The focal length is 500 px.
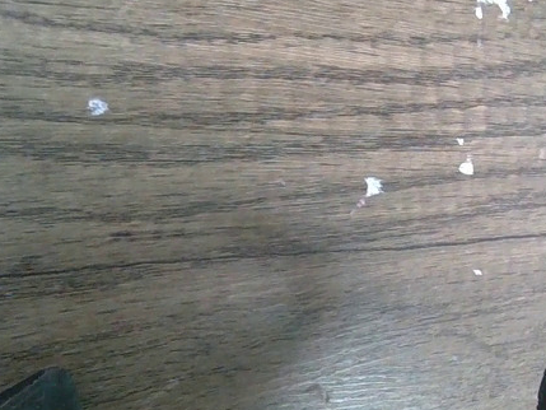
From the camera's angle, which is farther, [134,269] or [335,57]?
[335,57]

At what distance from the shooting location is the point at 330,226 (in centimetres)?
12.4

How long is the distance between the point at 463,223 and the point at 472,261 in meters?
0.011

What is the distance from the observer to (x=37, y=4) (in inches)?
4.09

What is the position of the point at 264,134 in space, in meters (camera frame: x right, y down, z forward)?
(-0.002, -0.017, 0.120)

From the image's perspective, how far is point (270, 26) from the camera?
12.2cm

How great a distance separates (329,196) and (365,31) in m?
0.046

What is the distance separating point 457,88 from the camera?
14.3cm

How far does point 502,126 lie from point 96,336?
4.95 inches

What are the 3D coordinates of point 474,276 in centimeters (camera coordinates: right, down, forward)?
(5.8, 2.1, 14.0)

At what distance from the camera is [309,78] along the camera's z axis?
125 millimetres

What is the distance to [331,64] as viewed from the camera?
5.03 inches

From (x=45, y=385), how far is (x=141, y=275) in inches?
1.12

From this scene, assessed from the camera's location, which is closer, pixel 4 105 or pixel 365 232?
pixel 4 105

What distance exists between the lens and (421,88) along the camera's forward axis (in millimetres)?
138

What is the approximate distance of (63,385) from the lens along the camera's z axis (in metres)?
0.092

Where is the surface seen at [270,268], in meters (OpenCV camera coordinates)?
(0.000, 0.015, 0.118)

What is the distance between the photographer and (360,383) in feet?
0.408

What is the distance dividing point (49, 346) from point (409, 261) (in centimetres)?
8.8

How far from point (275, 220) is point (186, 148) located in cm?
2.7
